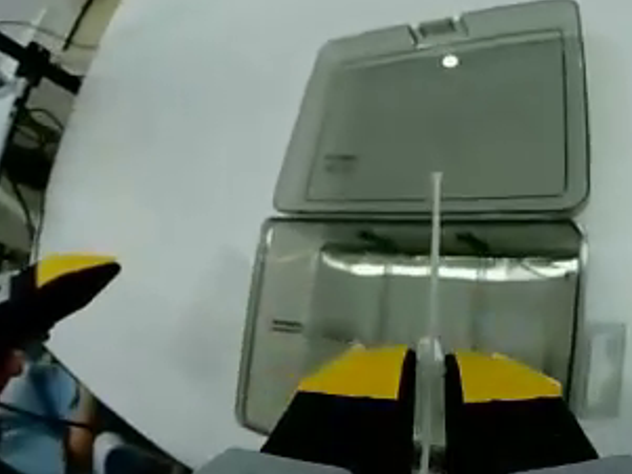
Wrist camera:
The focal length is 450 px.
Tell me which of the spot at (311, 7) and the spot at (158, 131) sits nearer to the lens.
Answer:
The nearer one is the spot at (311, 7).
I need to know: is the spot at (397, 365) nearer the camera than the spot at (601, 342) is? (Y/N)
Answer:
Y.
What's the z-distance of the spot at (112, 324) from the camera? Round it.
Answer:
Its depth is about 42 cm.
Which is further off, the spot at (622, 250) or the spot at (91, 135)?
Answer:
The spot at (91, 135).
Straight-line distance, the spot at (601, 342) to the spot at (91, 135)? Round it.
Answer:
About 65 cm, straight-line.
